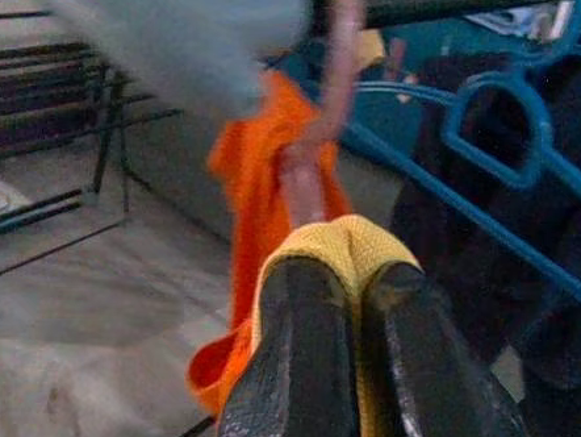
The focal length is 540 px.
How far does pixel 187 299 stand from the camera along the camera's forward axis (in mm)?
1175

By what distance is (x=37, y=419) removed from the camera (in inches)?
35.20

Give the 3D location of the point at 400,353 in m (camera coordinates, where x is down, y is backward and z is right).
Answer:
(0.017, -0.065, 0.014)

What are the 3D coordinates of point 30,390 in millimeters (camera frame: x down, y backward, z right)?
(304, -936, -459)

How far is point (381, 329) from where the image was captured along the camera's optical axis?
71mm

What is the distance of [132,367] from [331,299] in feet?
3.329

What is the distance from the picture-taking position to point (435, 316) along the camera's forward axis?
0.229 ft

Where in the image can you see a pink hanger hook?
(338, 57)

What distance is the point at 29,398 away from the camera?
924 millimetres

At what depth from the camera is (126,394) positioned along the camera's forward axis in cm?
95.7

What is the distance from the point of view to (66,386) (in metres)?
0.952

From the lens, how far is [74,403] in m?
0.926
